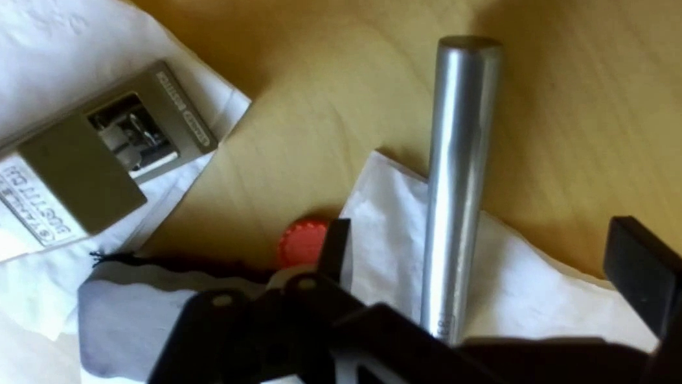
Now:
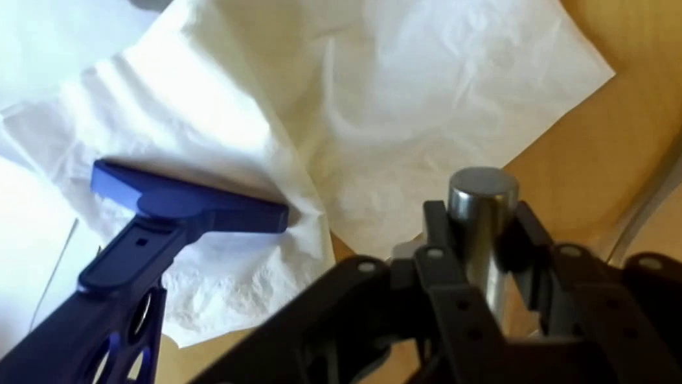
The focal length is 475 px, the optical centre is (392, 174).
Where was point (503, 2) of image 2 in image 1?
[545, 307]
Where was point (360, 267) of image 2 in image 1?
on the gripper
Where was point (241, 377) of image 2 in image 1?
on the gripper
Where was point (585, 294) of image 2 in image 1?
on the gripper
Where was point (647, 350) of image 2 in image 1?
on the gripper
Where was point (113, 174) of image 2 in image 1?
out of view
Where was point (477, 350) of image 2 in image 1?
on the gripper
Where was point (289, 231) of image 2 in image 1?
out of view
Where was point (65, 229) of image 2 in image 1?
out of view
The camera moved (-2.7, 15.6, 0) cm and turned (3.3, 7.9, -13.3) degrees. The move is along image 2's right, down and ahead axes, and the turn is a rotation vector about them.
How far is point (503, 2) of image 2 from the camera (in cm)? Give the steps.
In image 1: (545, 307)
Lens distortion: small
Without the rotation = (545, 307) rotated by (-3.3, -7.9, 13.3) degrees = (441, 356)
Parallax in y = 356 - 2 = 354 px
Pixels from centre = 356 - 174 = 182 px
Depth = (focal length · move down - pixels from centre · move ahead) / parallax = (475 · 15.6 - 182 · 0) / 354 = (7410 - 0) / 354 = 7410 / 354 = 20.9 cm
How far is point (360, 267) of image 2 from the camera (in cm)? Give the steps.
In image 1: it moves with the camera, so can't triangulate
Depth by eye ≈ 11.8 cm
